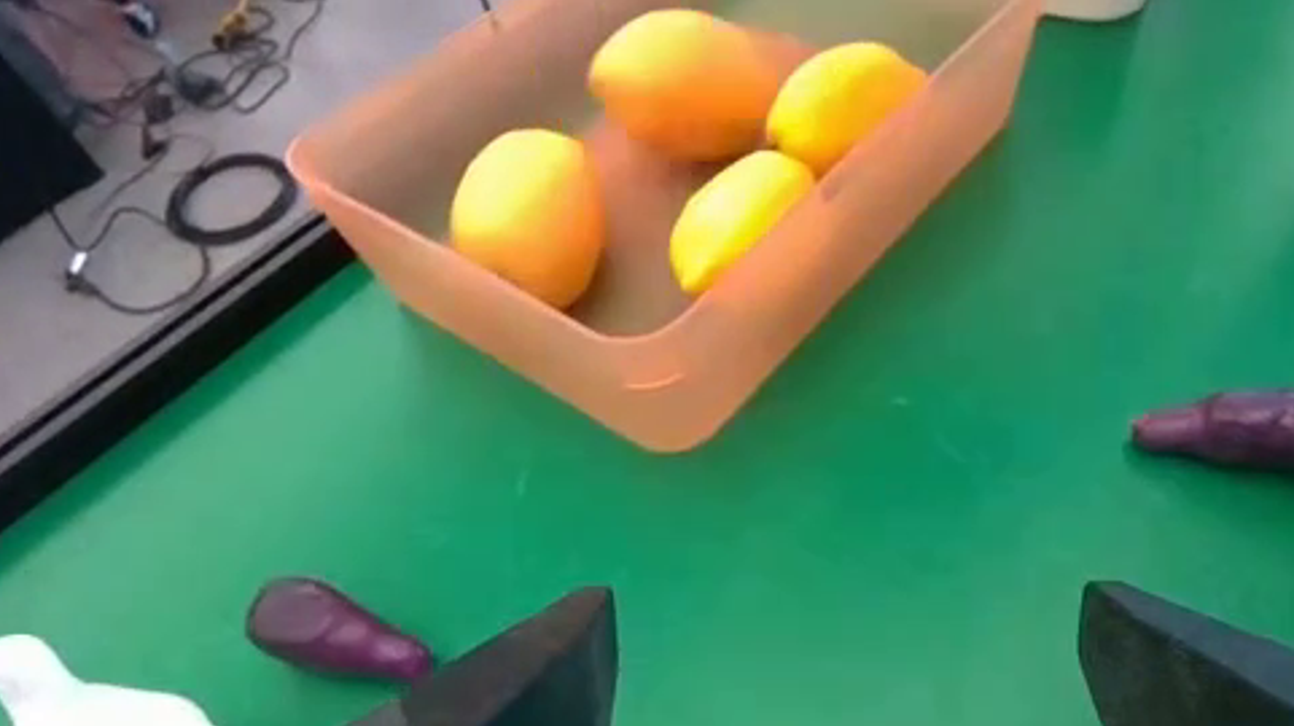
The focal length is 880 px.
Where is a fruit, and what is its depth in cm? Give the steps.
Pixel: (525, 205)
Edge pixels: (465, 173), (604, 243)
Span in the image = √((604 - 465)² + (243 - 173)²) = 156 px
Physical span ≈ 5.5 cm
Depth = focal length × physical span / span in the image = 880 × 5.5 / 156 = 31.0 cm
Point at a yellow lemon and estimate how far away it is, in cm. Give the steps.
Pixel: (765, 181)
Edge pixels: (672, 268), (787, 159)
Span in the image = √((787 - 672)² + (268 - 159)²) = 158 px
Physical span ≈ 5.8 cm
Depth = focal length × physical span / span in the image = 880 × 5.8 / 158 = 32.3 cm
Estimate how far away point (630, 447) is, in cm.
30.4
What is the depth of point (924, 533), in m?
0.27
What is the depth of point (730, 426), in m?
0.30
